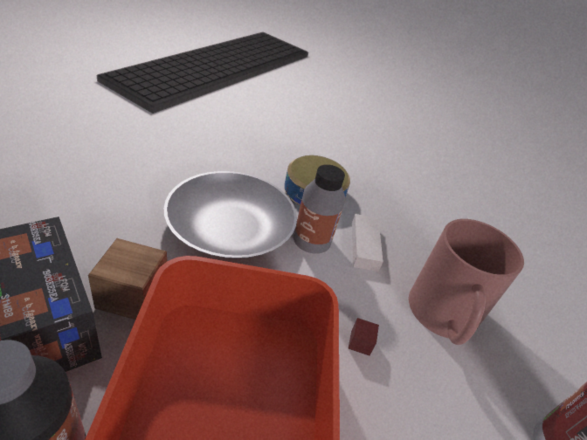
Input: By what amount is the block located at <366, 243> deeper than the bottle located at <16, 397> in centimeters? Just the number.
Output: 27.8
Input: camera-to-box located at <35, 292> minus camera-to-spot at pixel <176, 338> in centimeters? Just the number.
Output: -6.2
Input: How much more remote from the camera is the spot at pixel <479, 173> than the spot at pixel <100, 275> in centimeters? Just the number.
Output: 34.4
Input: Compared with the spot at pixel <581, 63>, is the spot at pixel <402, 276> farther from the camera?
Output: no
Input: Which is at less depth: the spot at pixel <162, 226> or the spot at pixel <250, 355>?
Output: spot at pixel <250, 355>
